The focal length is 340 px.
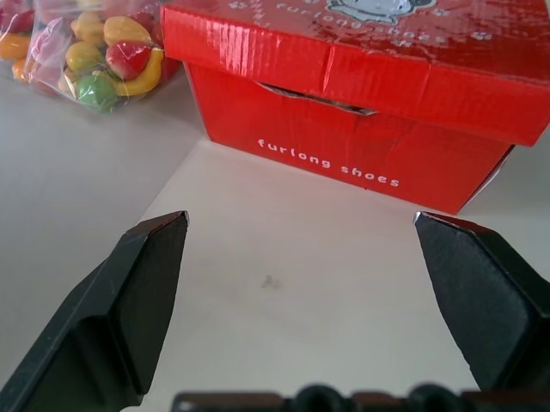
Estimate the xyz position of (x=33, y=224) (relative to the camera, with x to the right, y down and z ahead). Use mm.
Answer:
(-179, 11, 247)

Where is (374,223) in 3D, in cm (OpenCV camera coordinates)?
(6.8, 1.0, 23.1)

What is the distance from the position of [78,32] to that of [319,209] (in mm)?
244

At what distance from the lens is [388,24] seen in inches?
6.96

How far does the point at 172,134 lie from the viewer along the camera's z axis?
28.4cm

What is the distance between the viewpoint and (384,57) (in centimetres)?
15.5

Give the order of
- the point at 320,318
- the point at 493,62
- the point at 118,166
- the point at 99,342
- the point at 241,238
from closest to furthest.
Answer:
1. the point at 99,342
2. the point at 493,62
3. the point at 320,318
4. the point at 241,238
5. the point at 118,166

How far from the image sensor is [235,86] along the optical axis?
206 mm

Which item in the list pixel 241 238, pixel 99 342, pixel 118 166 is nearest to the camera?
pixel 99 342

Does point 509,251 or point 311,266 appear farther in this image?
point 311,266

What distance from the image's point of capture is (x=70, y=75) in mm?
267

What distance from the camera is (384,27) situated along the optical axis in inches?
6.86

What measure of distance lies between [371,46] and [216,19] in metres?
0.081

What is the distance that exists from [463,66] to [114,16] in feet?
0.895

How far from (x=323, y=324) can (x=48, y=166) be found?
0.250m

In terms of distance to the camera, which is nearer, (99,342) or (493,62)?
(99,342)

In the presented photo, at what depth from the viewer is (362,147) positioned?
20.8 cm

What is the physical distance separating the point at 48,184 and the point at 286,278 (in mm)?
204

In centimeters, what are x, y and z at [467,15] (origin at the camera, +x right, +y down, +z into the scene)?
(10.8, -10.9, 18.6)

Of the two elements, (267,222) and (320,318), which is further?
(267,222)

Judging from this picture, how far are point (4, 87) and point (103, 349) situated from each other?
1.228 feet

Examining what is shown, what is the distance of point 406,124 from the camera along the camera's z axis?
0.179 meters

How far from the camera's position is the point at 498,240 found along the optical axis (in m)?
0.075
